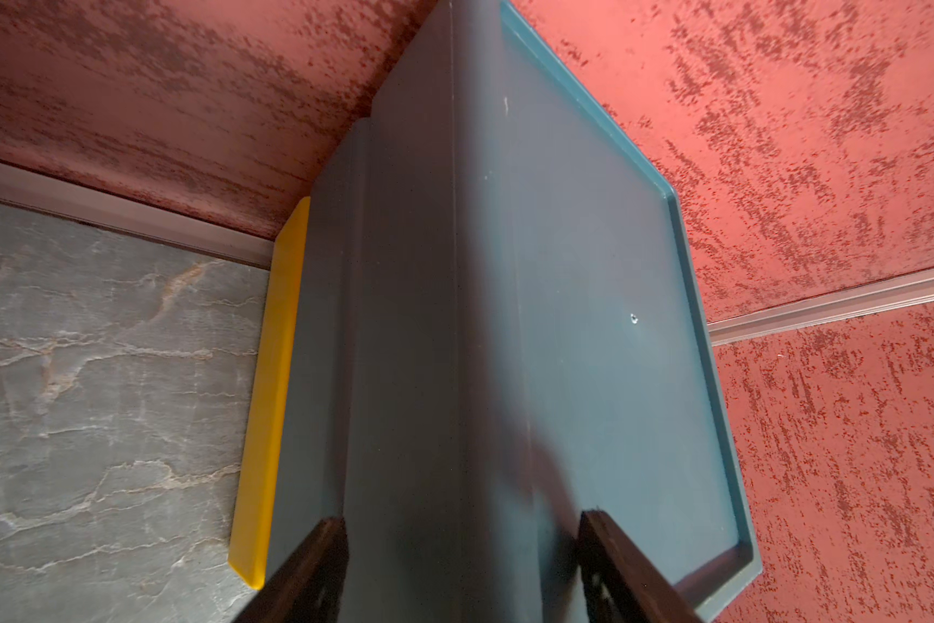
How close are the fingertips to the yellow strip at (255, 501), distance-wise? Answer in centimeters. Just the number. 15.0
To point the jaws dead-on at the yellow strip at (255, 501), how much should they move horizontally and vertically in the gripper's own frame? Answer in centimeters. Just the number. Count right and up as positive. (-10.9, -7.6)
